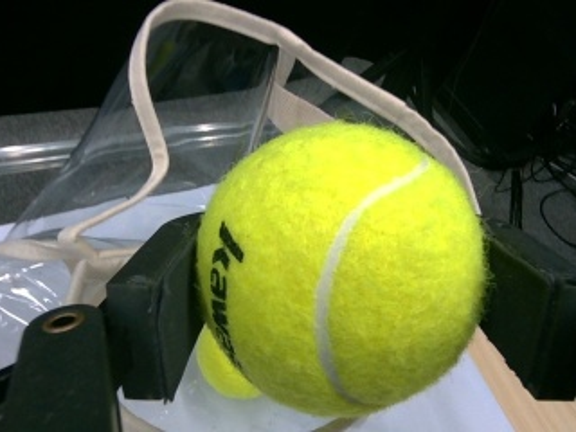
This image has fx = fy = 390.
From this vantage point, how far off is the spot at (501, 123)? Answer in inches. 56.9 inches
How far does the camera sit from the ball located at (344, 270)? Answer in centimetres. 6.4 centimetres
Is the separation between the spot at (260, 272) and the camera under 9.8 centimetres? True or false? True
